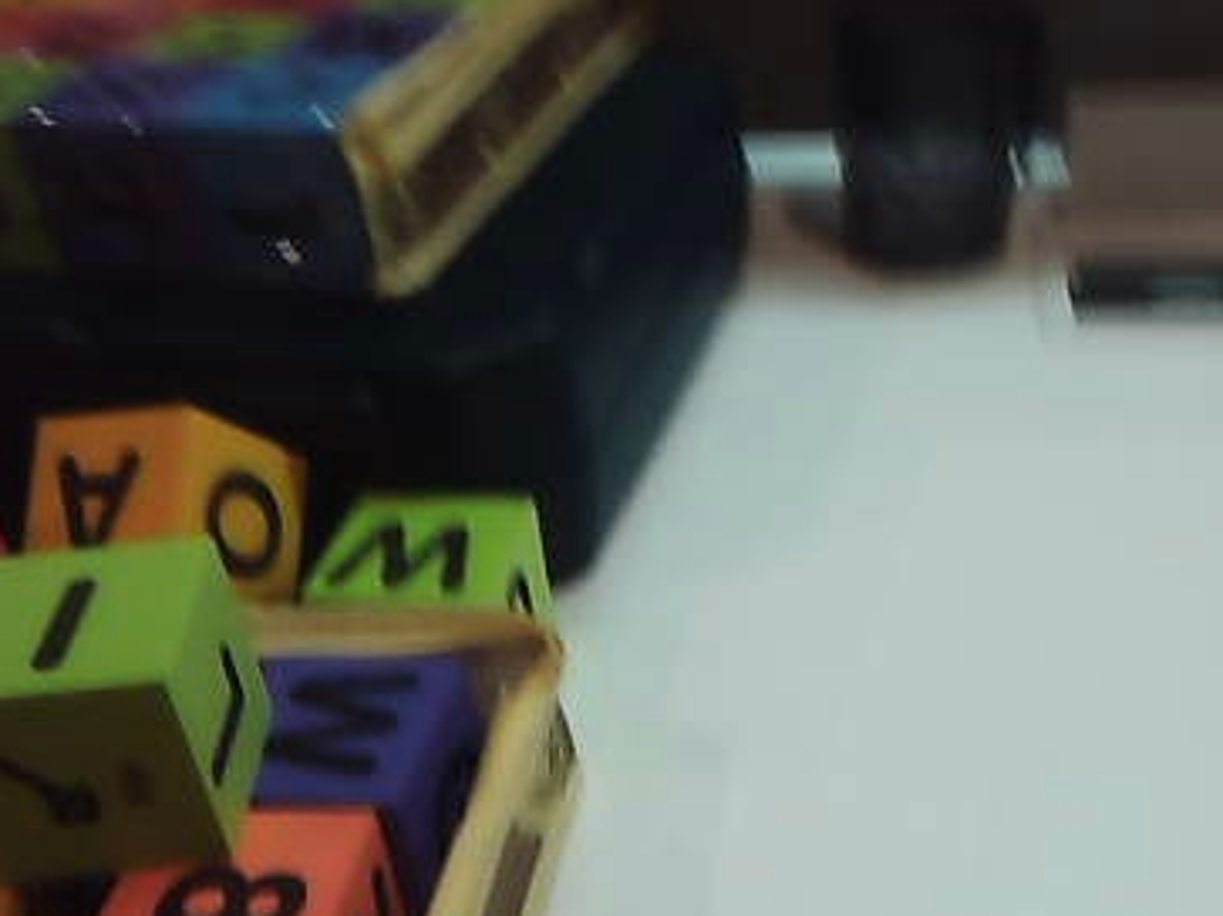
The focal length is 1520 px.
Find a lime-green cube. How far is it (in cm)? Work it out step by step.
Location: (82, 705)
Edges: (68, 553), (104, 871)
Apparent size = sqrt((104 - 68)^2 + (871 - 553)^2) = 320 px
Physical size ≈ 6.9 cm
Distance from the camera = focal length * physical size / apparent size = 1520 * 6.9 / 320 = 32.8 cm
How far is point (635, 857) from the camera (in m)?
0.40
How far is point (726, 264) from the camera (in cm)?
63.9
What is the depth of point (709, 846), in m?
0.41
